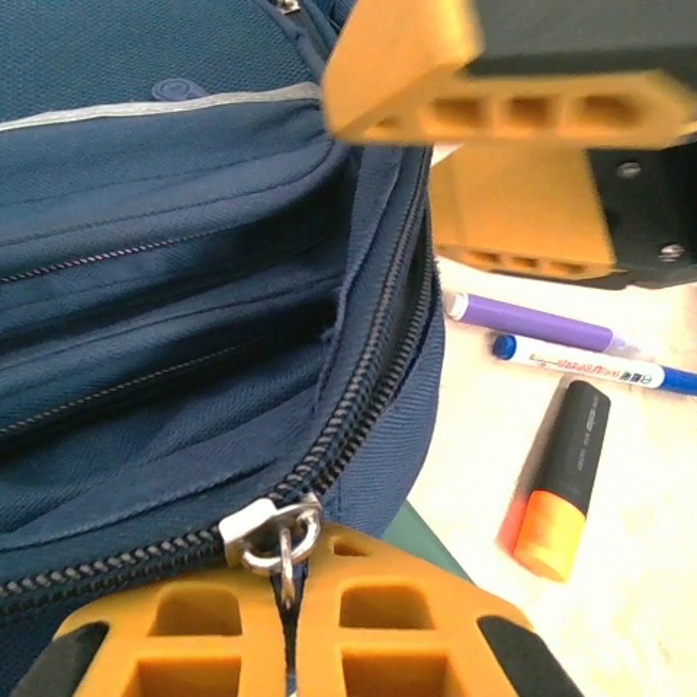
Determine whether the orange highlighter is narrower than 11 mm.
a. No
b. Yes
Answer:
a.
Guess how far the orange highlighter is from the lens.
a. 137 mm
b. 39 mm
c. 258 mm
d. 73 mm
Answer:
c.
